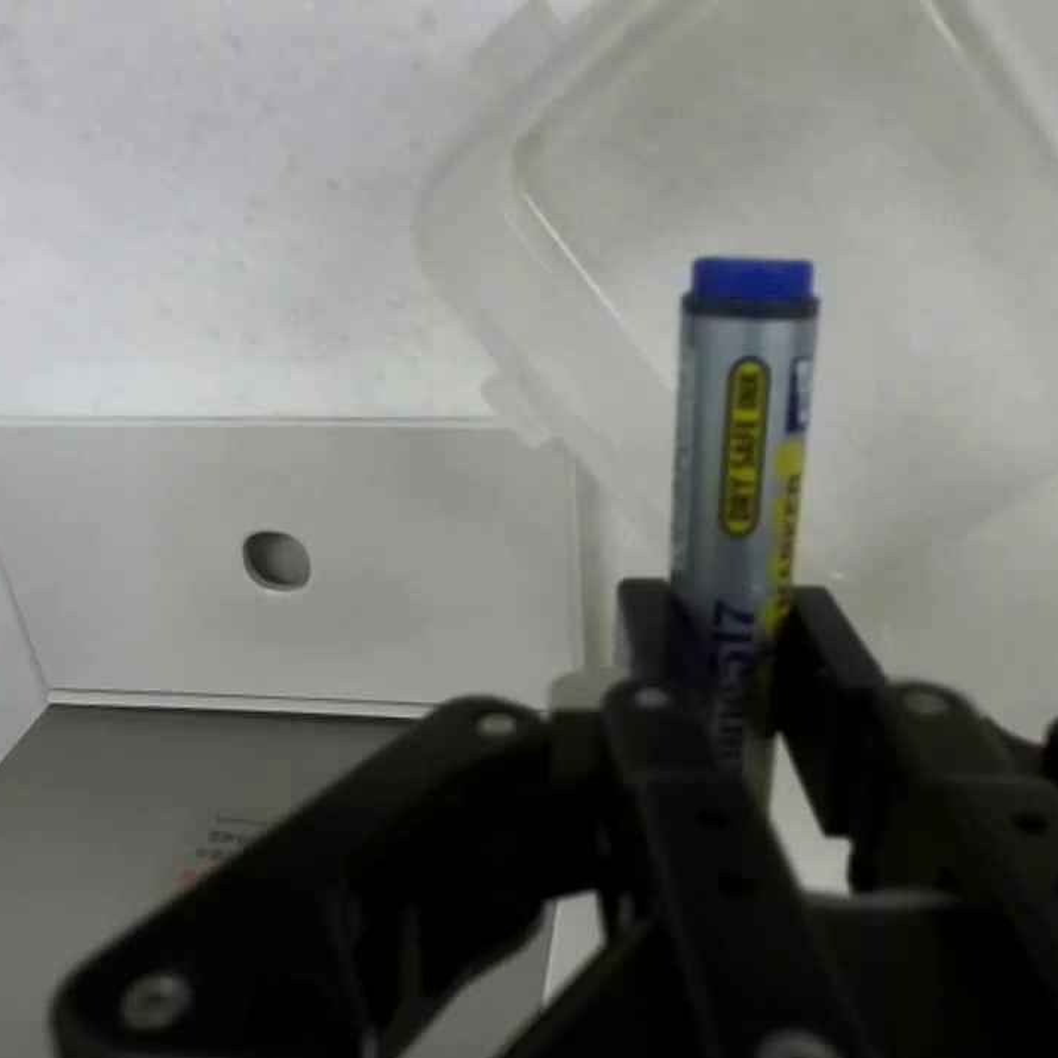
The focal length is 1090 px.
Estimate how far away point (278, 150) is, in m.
0.283
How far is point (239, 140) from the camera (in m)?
0.283
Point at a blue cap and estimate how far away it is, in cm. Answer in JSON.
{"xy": [729, 279], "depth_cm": 14.3}
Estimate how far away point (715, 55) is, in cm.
25.8
